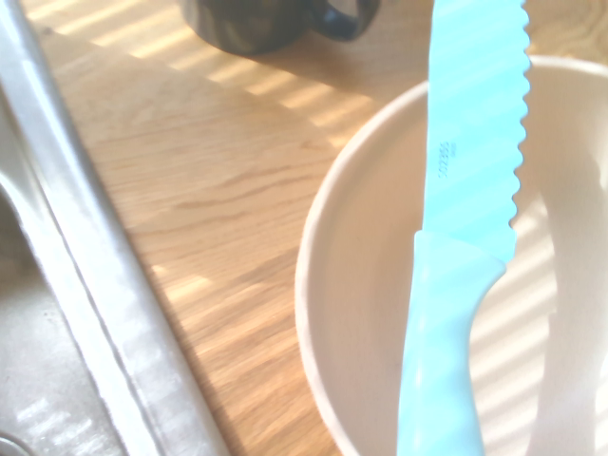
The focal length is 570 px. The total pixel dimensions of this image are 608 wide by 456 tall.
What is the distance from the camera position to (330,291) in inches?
9.66

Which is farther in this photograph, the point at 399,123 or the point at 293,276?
the point at 293,276

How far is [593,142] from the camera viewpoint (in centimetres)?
26.1

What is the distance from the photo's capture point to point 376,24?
328 mm

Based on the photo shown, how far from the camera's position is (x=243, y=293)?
29.3cm

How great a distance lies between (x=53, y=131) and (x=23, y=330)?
0.102 m

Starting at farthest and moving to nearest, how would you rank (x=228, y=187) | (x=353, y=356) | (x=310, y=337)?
(x=228, y=187) → (x=353, y=356) → (x=310, y=337)

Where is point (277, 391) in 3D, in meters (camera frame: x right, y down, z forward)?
(-0.013, 0.083, 0.285)

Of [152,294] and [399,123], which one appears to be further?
[152,294]

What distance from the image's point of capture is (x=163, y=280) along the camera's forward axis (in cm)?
29.2

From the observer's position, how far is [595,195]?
0.914 ft

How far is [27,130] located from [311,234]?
0.179 m

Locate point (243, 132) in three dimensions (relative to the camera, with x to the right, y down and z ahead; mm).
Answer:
(-33, -49, 311)

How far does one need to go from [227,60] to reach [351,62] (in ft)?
0.226

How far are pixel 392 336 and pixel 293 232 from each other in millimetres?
73

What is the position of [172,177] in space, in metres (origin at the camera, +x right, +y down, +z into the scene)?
(-0.070, -0.024, 0.303)

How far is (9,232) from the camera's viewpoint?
291 mm

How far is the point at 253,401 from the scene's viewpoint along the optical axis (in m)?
0.283

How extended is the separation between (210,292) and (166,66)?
0.126m

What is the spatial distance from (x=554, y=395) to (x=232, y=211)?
7.35 inches

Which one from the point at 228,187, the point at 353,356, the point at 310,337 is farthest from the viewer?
the point at 228,187

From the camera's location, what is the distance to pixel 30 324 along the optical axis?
0.924ft

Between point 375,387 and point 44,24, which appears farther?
point 44,24
